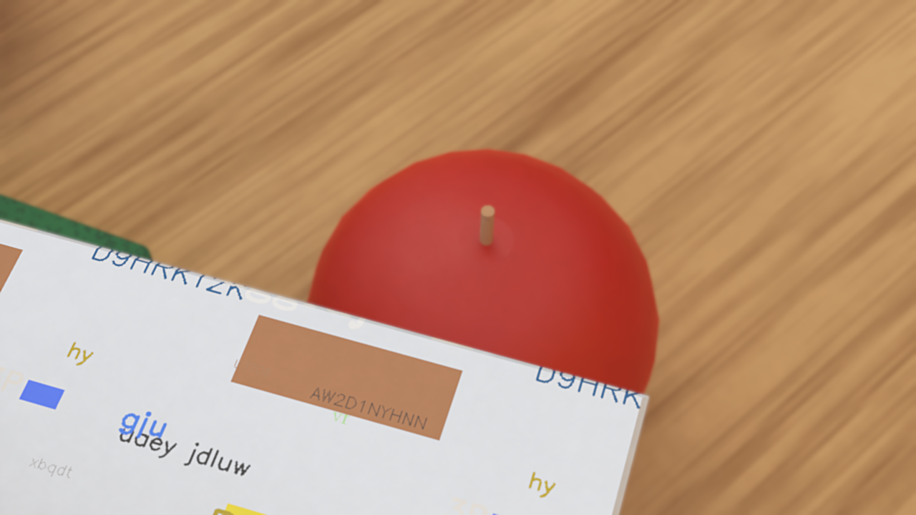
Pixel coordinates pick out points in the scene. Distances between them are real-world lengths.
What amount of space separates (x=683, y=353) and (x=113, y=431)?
0.640ft

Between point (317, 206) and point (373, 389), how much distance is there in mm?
192

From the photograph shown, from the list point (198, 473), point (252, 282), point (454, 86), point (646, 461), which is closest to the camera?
point (198, 473)

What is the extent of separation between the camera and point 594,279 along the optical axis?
282mm

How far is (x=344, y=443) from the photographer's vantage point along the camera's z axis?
0.173m

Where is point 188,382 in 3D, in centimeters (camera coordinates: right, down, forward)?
(-3.3, 1.5, 17.7)

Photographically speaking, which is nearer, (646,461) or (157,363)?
(157,363)

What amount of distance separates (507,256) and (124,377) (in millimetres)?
114

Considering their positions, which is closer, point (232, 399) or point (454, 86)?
point (232, 399)

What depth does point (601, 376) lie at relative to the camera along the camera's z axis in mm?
282

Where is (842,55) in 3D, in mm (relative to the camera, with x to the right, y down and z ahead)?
(103, -54, 391)

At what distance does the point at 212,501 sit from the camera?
0.169 meters

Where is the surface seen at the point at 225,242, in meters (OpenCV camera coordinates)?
(-0.057, -0.004, 0.359)

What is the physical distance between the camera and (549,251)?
0.921 feet

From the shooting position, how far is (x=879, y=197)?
36.8 centimetres

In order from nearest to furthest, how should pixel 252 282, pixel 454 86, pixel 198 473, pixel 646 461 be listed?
pixel 198 473, pixel 646 461, pixel 252 282, pixel 454 86

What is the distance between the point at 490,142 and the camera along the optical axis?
0.375m

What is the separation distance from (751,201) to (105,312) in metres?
0.220

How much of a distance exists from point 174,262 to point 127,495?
0.626 ft

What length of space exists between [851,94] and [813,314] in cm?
6.9

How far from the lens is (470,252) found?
0.279m

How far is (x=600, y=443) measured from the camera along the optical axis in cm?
17.4
